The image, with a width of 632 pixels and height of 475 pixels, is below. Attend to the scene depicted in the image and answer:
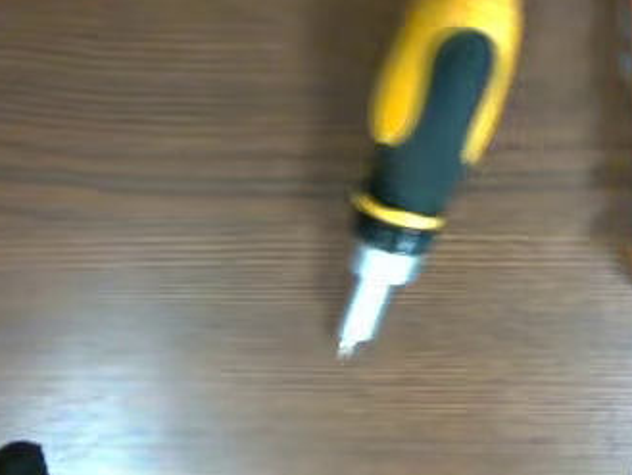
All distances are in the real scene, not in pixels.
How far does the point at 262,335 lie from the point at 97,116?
0.280ft

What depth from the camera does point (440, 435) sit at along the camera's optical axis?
0.213 metres

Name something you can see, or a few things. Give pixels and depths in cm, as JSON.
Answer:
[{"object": "yellow-and-black screwdriver", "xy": [433, 106], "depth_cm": 15.2}]

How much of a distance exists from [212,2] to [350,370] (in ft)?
0.399

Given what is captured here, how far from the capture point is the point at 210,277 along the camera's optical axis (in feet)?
0.667

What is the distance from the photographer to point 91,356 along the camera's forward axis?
0.217m

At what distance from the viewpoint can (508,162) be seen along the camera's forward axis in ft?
0.598

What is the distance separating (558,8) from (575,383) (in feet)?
0.387

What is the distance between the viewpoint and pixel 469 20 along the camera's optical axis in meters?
0.144

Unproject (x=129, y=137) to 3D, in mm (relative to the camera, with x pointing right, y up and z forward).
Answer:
(-56, 30, 191)

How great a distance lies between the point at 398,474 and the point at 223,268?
0.097m

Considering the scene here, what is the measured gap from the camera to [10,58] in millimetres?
188

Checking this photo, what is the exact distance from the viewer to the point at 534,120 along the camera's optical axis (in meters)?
0.178

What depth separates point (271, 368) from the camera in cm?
21.2

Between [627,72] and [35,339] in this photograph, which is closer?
[627,72]

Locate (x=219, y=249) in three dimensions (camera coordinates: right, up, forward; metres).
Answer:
(-0.030, -0.004, 0.200)

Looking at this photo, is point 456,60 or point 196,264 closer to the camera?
point 456,60

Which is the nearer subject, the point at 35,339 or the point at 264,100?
the point at 264,100
